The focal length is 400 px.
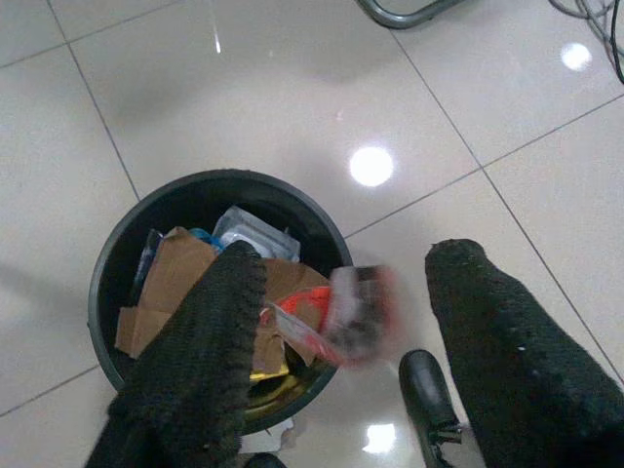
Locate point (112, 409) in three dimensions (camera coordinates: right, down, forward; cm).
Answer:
(-3.5, 3.0, 6.8)

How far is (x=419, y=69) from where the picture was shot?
730 mm

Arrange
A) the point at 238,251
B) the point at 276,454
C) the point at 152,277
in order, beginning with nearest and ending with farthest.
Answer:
the point at 238,251 < the point at 152,277 < the point at 276,454

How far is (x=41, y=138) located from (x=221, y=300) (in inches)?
28.77

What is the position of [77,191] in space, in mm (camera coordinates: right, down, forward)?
(-379, -66, 624)

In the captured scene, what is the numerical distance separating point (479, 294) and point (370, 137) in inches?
25.23

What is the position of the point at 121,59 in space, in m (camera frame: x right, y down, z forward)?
(-0.341, -0.303, 0.687)

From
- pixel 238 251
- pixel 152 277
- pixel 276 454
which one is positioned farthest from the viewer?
pixel 276 454

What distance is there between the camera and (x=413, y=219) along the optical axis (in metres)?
0.66

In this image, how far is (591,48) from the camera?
2.538ft

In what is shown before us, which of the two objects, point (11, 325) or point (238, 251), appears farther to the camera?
point (11, 325)

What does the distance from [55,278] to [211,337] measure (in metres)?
0.64

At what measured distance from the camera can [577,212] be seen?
683 mm

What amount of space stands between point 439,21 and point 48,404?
0.91 metres

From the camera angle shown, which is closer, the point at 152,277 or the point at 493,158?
the point at 152,277

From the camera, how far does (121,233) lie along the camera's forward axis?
0.39m

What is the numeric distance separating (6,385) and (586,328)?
2.857ft

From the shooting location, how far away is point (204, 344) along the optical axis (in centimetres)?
6.7

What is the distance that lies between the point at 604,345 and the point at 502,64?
526 millimetres

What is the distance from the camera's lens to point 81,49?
685 millimetres

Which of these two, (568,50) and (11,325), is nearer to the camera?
(11,325)

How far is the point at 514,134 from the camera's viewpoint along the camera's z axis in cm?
71.4

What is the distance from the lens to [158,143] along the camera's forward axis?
65.5 centimetres
